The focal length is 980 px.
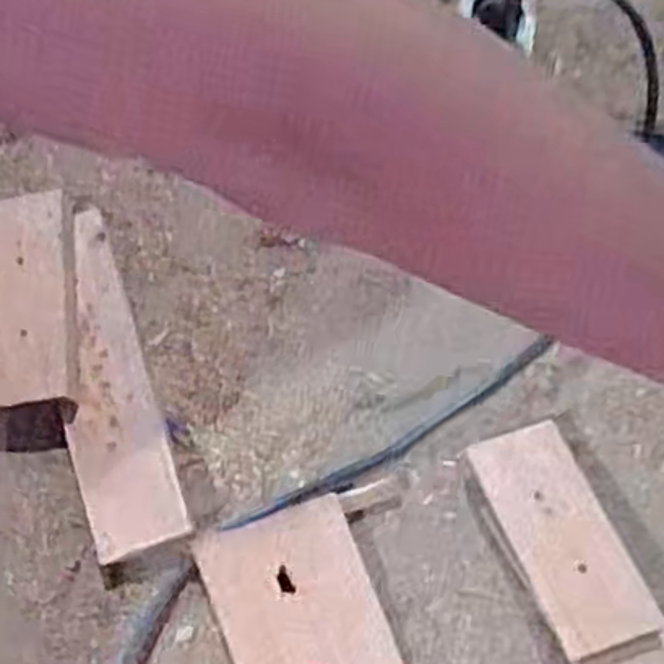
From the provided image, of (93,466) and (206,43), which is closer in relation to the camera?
(206,43)

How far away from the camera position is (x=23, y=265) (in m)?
0.557

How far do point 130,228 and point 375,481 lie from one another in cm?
21.4

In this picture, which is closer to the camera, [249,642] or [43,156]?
[249,642]

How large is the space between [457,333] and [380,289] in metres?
0.053

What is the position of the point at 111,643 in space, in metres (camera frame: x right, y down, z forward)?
(-0.118, 0.167, 0.509)

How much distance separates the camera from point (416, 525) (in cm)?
54.1

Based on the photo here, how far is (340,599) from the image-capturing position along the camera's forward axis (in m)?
0.511

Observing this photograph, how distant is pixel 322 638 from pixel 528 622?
10.9 centimetres

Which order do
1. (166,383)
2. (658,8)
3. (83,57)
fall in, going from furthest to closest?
(658,8) → (166,383) → (83,57)

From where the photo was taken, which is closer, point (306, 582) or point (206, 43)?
point (206, 43)

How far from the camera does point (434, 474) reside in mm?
552

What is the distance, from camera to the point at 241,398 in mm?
564

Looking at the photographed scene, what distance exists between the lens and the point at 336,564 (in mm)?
515

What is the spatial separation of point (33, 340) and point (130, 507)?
113 mm

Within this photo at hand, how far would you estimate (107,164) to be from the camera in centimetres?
59.8

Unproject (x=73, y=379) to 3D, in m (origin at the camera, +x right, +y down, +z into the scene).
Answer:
(-0.146, 0.026, 0.544)

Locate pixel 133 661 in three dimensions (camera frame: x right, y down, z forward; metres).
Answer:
(-0.106, 0.176, 0.506)

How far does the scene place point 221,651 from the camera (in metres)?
0.509

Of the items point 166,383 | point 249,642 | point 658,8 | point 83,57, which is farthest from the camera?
point 658,8

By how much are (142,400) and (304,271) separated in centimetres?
13.1

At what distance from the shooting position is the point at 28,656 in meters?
0.502

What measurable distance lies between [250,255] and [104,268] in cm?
8.9
